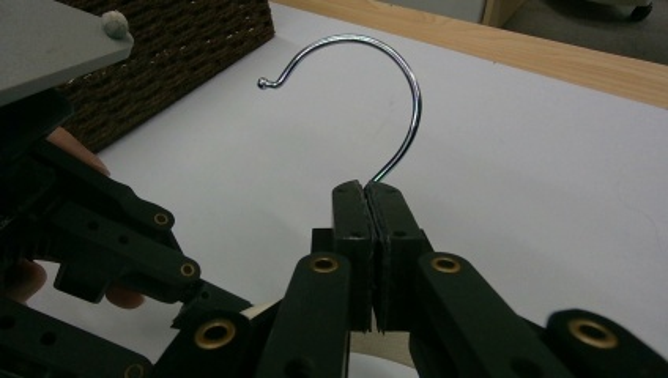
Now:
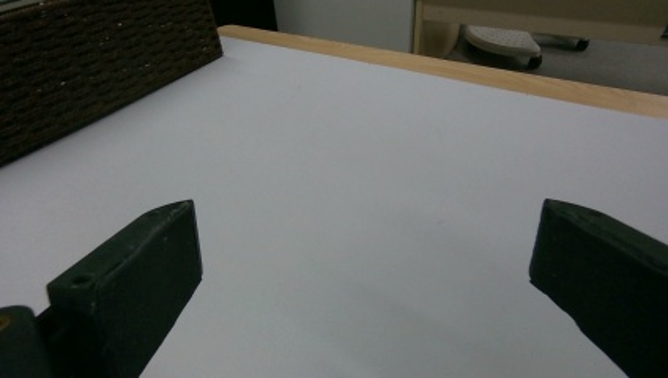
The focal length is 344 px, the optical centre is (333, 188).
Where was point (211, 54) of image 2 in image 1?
[260, 36]
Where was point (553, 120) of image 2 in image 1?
out of view
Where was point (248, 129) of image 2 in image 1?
[322, 185]
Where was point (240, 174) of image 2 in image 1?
hidden
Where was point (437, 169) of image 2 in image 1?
out of view
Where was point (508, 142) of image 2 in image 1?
out of view
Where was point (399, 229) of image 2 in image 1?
out of view
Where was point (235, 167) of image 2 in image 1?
hidden
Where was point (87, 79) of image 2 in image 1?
[90, 93]
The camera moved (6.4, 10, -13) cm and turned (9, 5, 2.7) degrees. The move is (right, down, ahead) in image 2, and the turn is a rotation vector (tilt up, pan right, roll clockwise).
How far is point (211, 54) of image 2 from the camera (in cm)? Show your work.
In image 1: (260, 36)
Lens distortion: small
Corrected for the turn = (260, 36) rotated by (-9, -5, -2.7) degrees = (227, 98)
Shift in y = 98 − 54 = 44 px
Pixels from centre = 98 − 188 = -90 px
Depth = (focal length × move down − pixels from centre × move ahead) / shift = (344 × 10 − (-90) × (-13)) / 44 = (3440 − 1170) / 44 = 2270 / 44 = 51.6 cm
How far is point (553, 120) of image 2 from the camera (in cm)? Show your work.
In image 1: out of view, so can't triangulate
Depth by eye ≈ 33.6 cm
